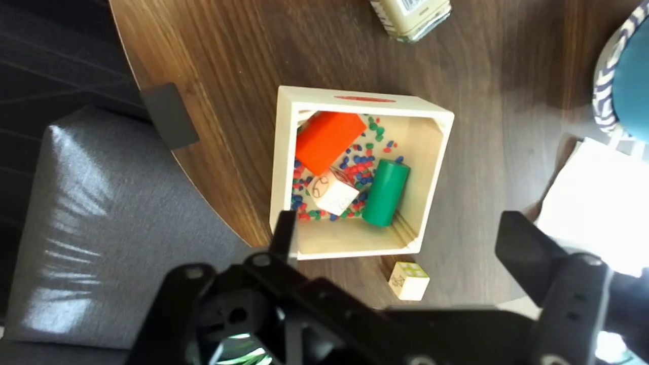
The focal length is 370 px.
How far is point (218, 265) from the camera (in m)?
1.09
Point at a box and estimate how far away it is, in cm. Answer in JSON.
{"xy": [428, 178], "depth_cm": 32.8}
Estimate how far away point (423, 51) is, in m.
0.33
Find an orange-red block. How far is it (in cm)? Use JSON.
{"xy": [330, 140], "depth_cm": 30.5}
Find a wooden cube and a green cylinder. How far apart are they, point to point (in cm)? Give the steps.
Wooden cube: at (335, 193), depth ~ 33.0 cm
Green cylinder: at (387, 193), depth ~ 35.1 cm
Difference in the image plane ~ 4.9 cm
Depth difference = 35.1 - 33.0 = 2.1 cm
Distance = sqrt(difference in the image plane**2 + depth difference**2) = sqrt(4.9**2 + 2.1**2) = 5.3 cm
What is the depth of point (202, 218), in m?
1.03
